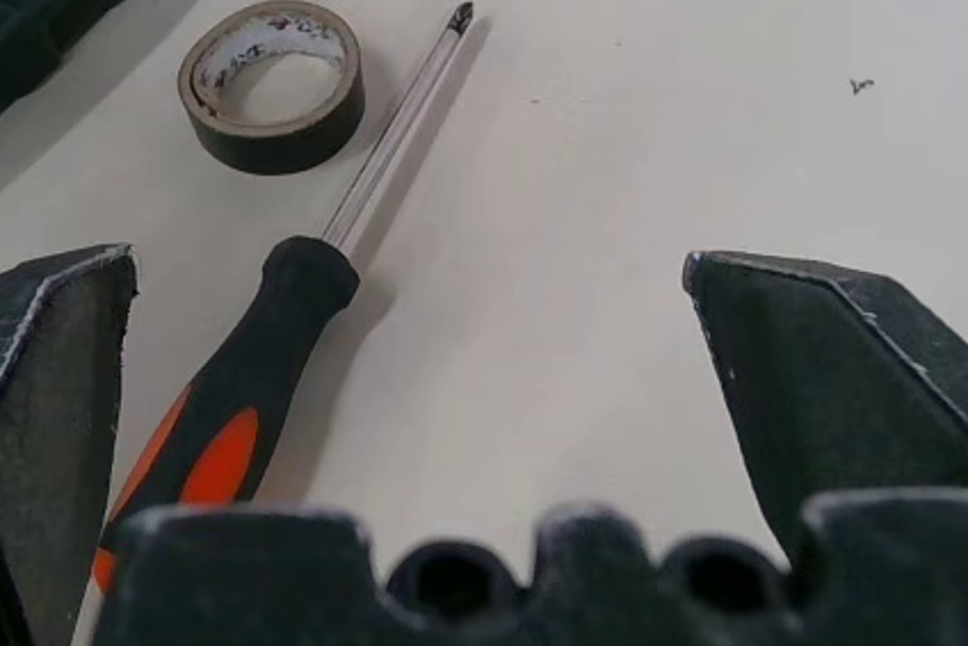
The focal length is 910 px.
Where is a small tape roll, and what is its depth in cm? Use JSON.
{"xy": [270, 30], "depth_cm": 26.4}
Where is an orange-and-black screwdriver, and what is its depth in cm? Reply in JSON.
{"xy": [211, 448], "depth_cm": 20.1}
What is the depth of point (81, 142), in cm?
25.8
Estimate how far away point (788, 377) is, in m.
0.082
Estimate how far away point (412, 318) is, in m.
0.222
